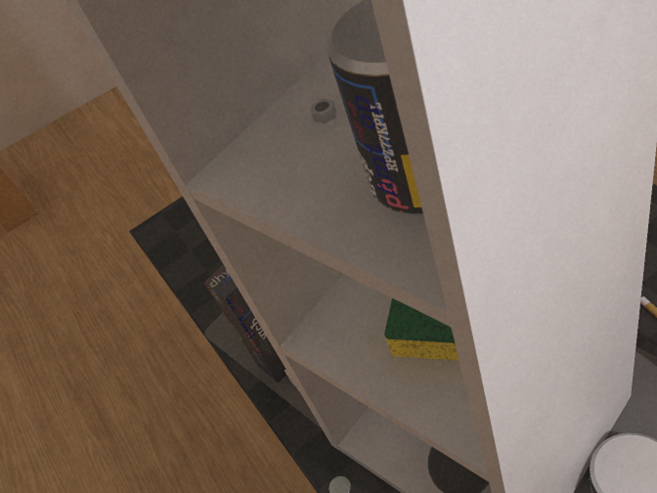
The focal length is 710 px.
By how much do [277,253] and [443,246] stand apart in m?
0.295

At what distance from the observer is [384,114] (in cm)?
36.4

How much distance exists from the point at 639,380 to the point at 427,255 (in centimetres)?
49.6

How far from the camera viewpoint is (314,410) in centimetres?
75.3

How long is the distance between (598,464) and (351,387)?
0.923 feet

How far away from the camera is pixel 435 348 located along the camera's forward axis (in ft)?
1.925

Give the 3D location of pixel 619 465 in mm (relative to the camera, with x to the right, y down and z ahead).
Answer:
(286, 215, 692)

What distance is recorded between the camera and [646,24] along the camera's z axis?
1.316ft

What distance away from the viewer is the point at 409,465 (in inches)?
30.39

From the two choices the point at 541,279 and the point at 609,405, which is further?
the point at 609,405

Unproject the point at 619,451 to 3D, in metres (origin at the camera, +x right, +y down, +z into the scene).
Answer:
(0.290, 0.204, 0.701)

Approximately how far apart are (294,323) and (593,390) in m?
0.276

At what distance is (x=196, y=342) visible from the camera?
1.998m

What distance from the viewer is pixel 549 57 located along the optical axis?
0.323 meters

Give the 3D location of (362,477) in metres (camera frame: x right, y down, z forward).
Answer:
(0.038, 0.259, 0.792)

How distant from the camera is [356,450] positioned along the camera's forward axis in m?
0.800

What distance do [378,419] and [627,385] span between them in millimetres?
272

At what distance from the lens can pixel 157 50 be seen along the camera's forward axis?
0.444 metres

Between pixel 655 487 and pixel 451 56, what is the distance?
0.573m
